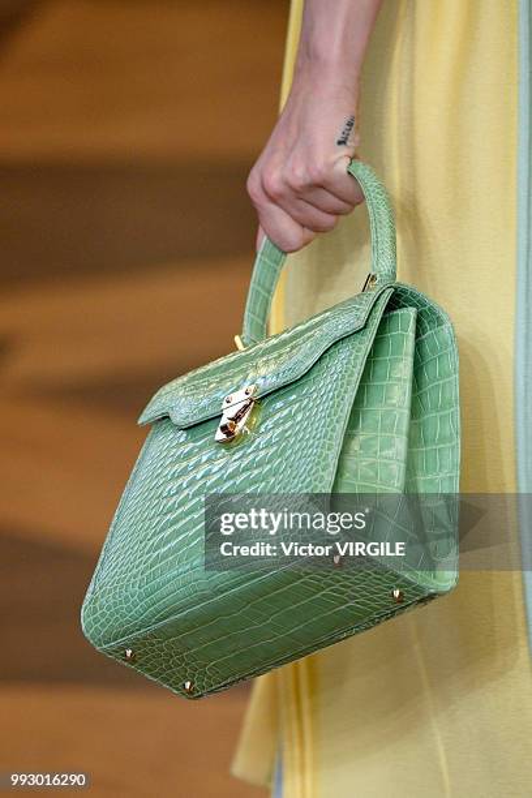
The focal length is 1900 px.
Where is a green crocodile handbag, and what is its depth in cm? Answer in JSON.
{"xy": [297, 442], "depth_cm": 122.0}
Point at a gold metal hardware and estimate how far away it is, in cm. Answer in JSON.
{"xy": [235, 413], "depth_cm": 128.3}
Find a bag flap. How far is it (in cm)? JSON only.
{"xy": [261, 364], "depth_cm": 130.0}
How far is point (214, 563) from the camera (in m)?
1.237
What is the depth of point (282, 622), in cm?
123.4
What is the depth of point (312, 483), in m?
1.180
